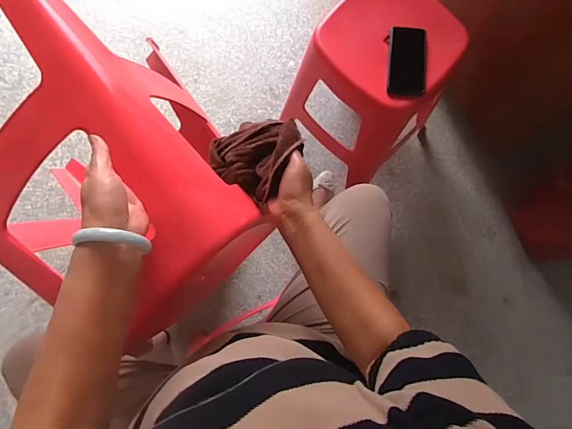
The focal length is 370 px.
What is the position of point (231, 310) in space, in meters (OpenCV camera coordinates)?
(-0.165, 0.292, 1.114)

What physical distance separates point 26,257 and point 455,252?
1083mm

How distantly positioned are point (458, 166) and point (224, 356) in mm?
1098

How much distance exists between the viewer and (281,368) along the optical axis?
376 millimetres

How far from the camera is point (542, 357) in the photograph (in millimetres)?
1076

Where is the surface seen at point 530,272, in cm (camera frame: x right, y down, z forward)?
(71.9, 17.2, 108.2)

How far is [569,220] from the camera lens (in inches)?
44.37

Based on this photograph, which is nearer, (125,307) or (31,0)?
(125,307)

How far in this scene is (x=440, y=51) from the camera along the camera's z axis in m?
0.794

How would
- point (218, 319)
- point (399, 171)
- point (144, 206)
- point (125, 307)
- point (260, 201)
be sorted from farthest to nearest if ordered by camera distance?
point (399, 171) > point (218, 319) > point (260, 201) > point (144, 206) > point (125, 307)

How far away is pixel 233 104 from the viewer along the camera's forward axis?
4.149 ft

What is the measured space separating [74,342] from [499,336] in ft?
3.769

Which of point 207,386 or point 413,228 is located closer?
point 207,386

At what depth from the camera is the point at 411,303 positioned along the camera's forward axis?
3.668 feet

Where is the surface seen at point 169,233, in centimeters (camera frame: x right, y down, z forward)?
(-14.5, 2.3, 45.6)

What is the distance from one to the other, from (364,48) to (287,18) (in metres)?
0.664

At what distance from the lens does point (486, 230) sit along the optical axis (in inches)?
45.12

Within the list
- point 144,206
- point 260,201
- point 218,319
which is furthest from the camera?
point 218,319

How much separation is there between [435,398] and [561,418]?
1.136 m

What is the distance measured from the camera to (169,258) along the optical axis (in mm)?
457

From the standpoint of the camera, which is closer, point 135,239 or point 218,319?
point 135,239

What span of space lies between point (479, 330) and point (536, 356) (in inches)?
7.00

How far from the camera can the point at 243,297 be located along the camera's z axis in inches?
44.28
